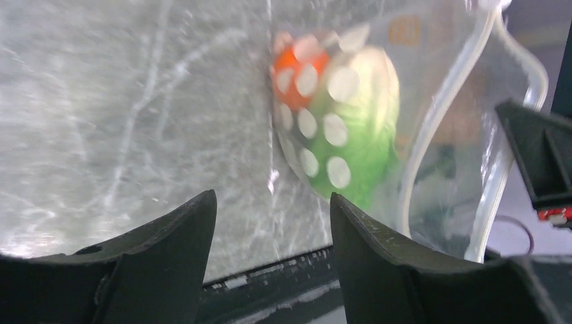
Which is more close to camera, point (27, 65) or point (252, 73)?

point (27, 65)

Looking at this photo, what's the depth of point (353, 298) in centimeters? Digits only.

9.8

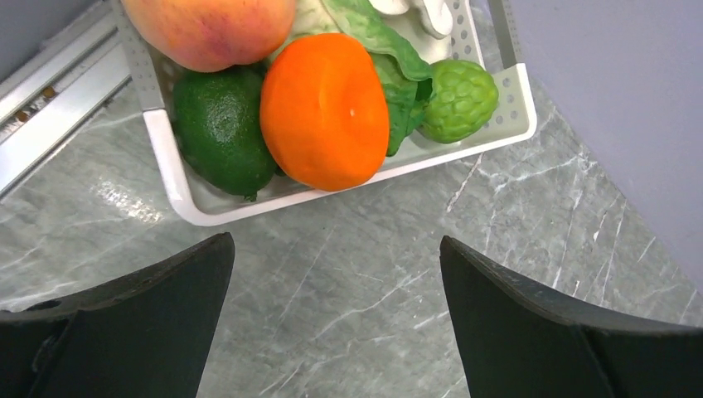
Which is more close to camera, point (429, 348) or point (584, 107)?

point (429, 348)

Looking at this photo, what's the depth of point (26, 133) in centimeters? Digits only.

22.8

